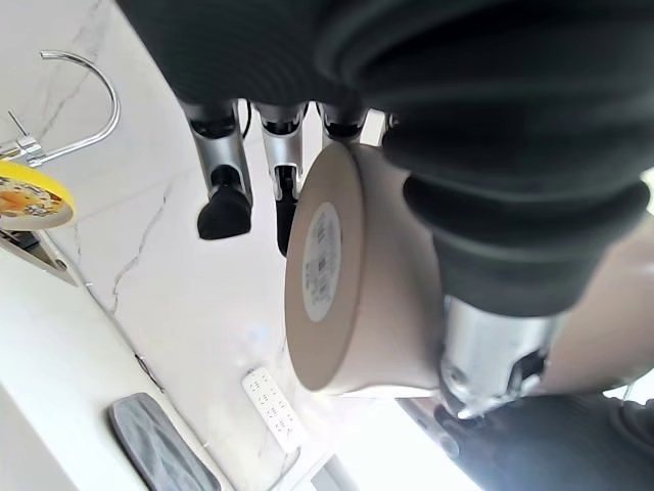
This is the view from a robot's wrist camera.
[INFO] camera range to point (198, 390): 74.7 cm.
[INFO] depth to point (38, 184): 44.5 cm.
[INFO] camera depth of point (125, 244): 77.7 cm.
[INFO] which farther point (538, 296) or point (353, 323): Point (353, 323).
[INFO] d(point (637, 292), point (198, 390)): 82.3 cm.
[INFO] dist point (353, 323) to point (125, 244): 86.2 cm.
[INFO] point (637, 292) depth from viewpoint: 9.3 cm.
